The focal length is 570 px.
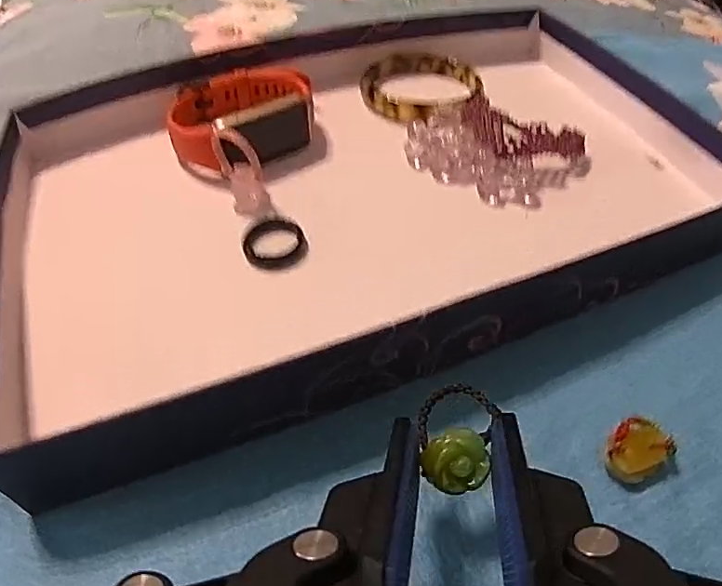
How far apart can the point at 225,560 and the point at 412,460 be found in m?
0.061

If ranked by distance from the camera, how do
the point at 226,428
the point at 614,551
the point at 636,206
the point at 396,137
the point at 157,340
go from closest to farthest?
the point at 614,551
the point at 226,428
the point at 157,340
the point at 636,206
the point at 396,137

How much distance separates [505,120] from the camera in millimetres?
257

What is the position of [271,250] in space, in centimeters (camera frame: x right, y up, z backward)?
(-3.2, 1.5, -20.1)

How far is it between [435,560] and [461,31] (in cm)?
26.9

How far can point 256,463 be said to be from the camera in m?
0.148

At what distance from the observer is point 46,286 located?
0.629ft

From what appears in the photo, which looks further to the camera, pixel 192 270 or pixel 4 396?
pixel 192 270

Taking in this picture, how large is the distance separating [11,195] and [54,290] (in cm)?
5.5

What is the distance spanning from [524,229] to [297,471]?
12.3 cm

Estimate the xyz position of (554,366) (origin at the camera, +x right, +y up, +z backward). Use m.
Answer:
(0.059, -0.023, -0.167)

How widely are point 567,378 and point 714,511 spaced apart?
2.41 inches

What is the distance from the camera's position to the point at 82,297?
0.187 metres

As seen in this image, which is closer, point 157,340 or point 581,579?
point 581,579

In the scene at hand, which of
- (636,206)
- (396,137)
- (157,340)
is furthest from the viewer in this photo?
(396,137)

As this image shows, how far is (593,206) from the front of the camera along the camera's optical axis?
21.9 centimetres

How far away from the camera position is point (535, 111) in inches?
10.62

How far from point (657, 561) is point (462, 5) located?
637 millimetres

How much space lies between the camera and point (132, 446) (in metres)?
0.131

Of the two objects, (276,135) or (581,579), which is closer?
(581,579)

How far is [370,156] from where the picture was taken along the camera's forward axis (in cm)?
24.0

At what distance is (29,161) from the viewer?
9.30 inches

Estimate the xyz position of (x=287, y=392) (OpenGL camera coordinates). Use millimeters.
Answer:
(-19, -25, -142)
